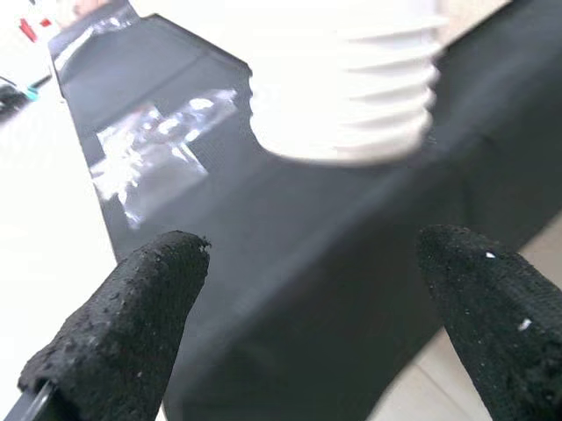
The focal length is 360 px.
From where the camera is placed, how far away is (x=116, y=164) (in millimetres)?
284

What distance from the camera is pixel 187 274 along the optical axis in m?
0.086

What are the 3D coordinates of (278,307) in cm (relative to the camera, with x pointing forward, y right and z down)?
(16.8, -0.2, 4.4)

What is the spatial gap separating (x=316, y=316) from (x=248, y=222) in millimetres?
60

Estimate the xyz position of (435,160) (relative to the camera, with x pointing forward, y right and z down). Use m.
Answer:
(0.176, 0.075, -0.026)

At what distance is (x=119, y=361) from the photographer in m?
0.058

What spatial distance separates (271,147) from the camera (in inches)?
8.79

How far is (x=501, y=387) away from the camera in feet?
0.217

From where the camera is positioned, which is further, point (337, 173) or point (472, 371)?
point (337, 173)

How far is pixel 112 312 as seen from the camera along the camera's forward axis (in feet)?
0.197

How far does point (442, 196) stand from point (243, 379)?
133 mm

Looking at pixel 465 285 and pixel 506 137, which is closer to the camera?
pixel 465 285

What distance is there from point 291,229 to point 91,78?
0.427m

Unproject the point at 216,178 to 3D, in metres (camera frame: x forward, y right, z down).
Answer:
(0.225, -0.043, -0.022)

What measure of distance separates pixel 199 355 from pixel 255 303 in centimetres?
3.4

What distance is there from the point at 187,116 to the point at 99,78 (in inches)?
9.51

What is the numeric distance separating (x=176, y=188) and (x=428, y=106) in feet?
0.522

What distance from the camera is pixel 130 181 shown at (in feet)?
0.849

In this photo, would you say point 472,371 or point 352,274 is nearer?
point 472,371

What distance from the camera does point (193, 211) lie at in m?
0.212

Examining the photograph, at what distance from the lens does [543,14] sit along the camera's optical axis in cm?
20.6
